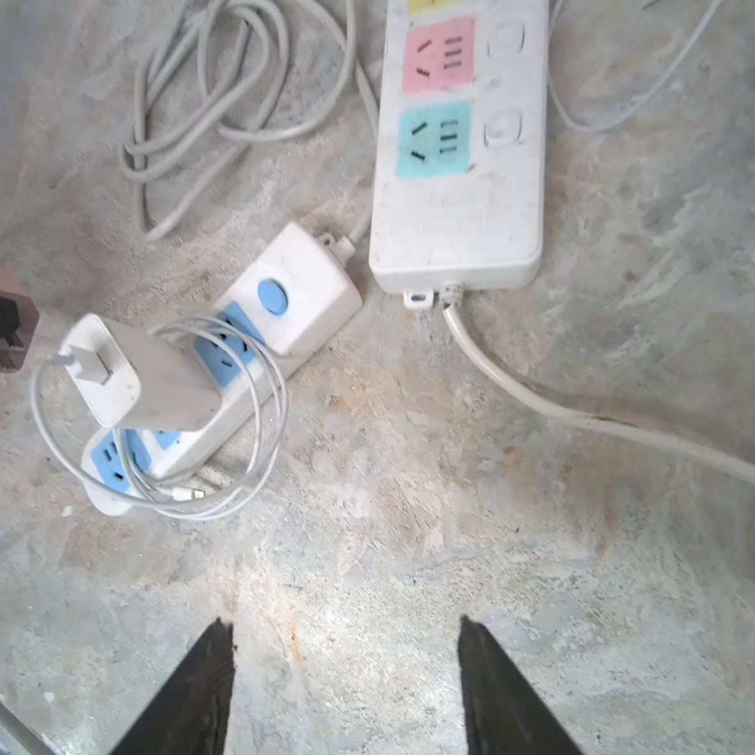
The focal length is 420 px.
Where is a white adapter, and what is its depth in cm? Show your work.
Position in the image: (460, 171)
Endpoints: (377, 150), (545, 156)
Size in pixels = √((545 − 377)² + (156 − 150)²) = 168 px
Real size ≈ 7.9 cm
Depth = focal length × real size ÷ size in pixels = 420 × 7.9 ÷ 168 = 19.8 cm
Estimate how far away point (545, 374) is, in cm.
20.6
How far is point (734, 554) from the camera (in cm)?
17.5
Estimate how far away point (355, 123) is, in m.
0.256
